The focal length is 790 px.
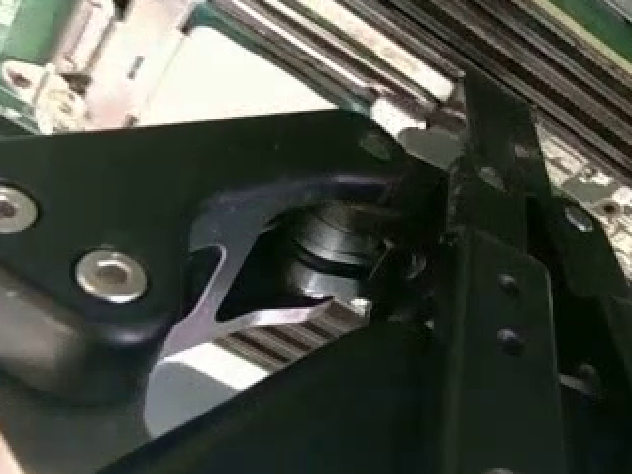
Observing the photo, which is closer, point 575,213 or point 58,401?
point 58,401

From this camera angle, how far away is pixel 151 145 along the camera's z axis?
0.093m

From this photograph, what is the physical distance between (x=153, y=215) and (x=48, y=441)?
24 millimetres

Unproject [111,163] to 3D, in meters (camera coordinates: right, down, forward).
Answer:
(-0.022, -0.008, 0.088)

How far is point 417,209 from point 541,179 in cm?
2.6

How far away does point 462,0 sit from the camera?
14.4 cm

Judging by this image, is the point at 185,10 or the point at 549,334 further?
the point at 185,10

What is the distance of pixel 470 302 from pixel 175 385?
178mm

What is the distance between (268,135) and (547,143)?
87 millimetres

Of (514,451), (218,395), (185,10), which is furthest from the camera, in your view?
(218,395)

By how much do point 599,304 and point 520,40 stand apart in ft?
0.230

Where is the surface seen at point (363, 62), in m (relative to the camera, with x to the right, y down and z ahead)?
(0.010, -0.036, 0.160)

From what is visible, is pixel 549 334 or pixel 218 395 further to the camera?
pixel 218 395

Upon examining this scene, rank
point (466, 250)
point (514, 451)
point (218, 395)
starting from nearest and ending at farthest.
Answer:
point (514, 451) → point (466, 250) → point (218, 395)

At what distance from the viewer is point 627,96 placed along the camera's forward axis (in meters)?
0.150

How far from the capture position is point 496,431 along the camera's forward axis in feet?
0.229

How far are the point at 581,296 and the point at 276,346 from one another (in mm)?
150

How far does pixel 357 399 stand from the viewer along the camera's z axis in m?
0.078

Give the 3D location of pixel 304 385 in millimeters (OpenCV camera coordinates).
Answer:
(-1, 14, 77)

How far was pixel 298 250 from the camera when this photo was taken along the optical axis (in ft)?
0.364

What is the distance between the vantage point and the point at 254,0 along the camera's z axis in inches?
6.12

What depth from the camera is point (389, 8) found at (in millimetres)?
150

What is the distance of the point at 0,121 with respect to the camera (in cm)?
20.5
